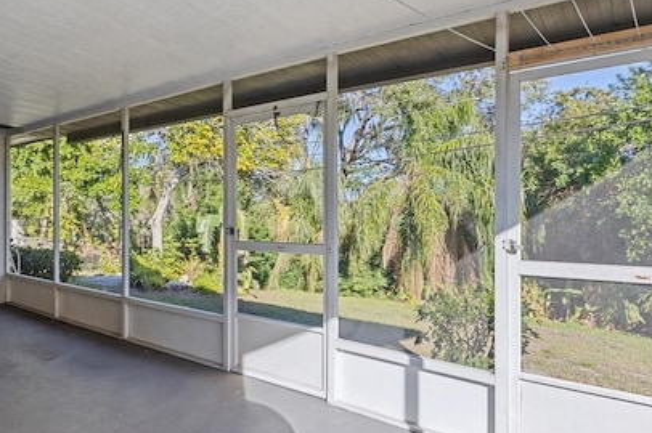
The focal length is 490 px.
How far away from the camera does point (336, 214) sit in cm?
339

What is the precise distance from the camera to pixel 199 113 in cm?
431

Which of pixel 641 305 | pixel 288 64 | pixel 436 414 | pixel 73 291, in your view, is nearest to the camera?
pixel 641 305

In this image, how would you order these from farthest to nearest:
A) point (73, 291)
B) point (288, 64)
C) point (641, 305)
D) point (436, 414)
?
point (73, 291) → point (288, 64) → point (436, 414) → point (641, 305)

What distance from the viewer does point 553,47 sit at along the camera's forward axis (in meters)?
2.67

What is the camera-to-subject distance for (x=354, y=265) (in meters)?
3.34

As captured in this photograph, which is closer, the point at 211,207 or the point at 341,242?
the point at 341,242

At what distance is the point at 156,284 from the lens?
4553mm

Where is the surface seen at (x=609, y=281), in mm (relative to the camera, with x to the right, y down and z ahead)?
(1328, 311, 2547)

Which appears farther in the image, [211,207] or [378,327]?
[211,207]

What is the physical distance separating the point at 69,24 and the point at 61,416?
8.12ft

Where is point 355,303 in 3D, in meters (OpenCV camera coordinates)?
(0.18, 0.59, 3.31)

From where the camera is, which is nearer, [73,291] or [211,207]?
[211,207]

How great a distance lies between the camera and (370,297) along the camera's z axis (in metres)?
3.27

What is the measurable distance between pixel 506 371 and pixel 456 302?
0.45 metres

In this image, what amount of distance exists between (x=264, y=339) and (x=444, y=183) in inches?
70.6

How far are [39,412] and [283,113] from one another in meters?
2.66

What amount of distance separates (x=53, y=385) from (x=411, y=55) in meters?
3.42

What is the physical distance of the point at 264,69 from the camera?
369cm

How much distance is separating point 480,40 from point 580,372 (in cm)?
184

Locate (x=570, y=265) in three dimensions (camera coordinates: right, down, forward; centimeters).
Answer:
(119, 24, 262)

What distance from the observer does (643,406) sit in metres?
2.44

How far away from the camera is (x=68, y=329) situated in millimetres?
5027
